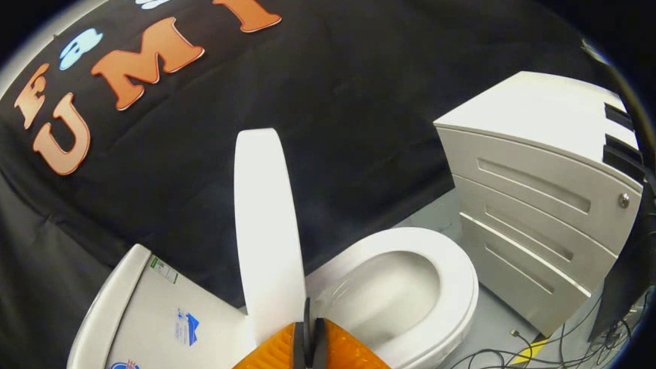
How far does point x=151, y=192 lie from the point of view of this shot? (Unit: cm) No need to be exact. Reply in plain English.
Its depth is about 80 centimetres.
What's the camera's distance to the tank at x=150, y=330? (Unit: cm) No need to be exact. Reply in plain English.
I'd estimate 24 centimetres.
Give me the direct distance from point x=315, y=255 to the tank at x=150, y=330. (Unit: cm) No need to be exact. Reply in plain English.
Approximately 96 centimetres.
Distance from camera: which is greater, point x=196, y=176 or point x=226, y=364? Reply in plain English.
Point x=196, y=176.
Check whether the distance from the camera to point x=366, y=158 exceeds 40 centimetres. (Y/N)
Y.
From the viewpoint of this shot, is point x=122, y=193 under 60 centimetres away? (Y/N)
N.
